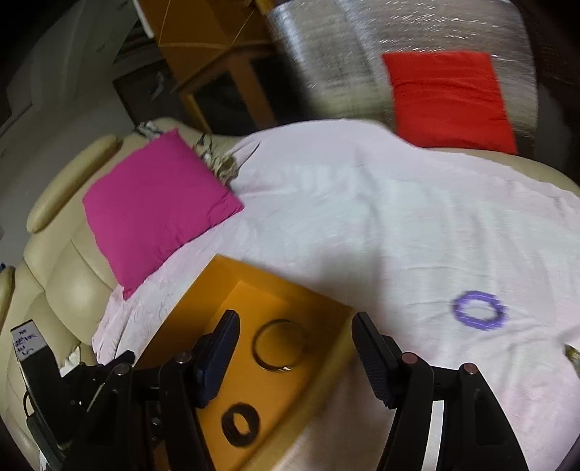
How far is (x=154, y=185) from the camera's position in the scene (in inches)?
17.99

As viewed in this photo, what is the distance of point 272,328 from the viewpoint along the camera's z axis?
245mm

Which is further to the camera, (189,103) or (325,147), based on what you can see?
(189,103)

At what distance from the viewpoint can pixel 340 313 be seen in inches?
7.15

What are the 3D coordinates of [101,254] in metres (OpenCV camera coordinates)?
(-0.555, -0.003, 0.469)

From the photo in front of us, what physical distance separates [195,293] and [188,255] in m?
0.214

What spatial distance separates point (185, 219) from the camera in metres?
0.467

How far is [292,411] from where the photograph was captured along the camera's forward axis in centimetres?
17.3

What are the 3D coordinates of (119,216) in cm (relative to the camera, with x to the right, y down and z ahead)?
(-43.4, -9.6, 42.5)

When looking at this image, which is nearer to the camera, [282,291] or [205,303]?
[282,291]

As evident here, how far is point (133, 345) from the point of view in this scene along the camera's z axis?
0.325 m

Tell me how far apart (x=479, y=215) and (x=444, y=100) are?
461 millimetres

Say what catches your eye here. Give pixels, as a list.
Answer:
- purple bracelet (479,310)

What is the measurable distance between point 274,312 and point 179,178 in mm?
427

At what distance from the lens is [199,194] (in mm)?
483

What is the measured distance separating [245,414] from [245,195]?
51.8cm

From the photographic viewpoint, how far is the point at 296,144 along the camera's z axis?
52.2cm

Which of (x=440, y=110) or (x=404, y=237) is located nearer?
(x=404, y=237)
